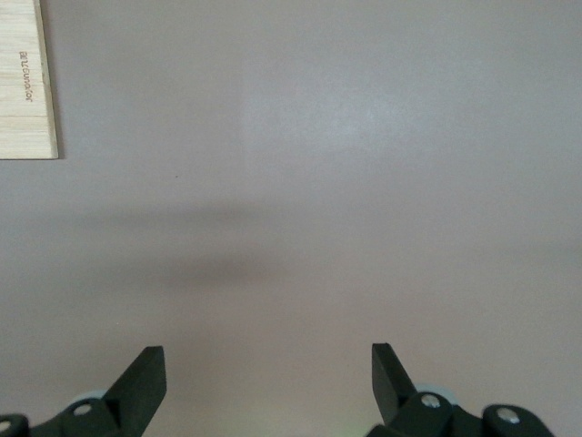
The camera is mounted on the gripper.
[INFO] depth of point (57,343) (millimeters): 624
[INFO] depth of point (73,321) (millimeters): 617
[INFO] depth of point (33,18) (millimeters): 510
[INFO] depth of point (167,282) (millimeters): 608
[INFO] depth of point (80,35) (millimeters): 531
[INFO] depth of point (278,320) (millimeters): 625
